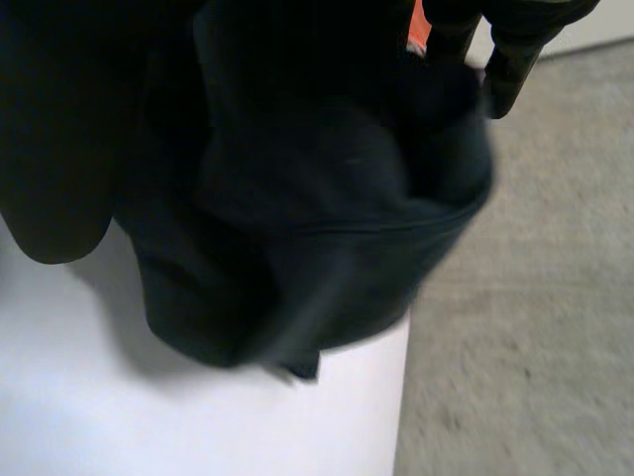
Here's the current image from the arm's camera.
Operator: What's the distance to the point at <284, 373> from the camera position? Roughly is fine.
Robot: 0.28 m
Operator: Camera-wise, the point at <458, 249> or the point at <128, 306>, which is closer?
Robot: The point at <128, 306>
Operator: how far away is the point at <284, 373> from the point at <458, 249>
Roughly is fine.
Robot: 0.48 m
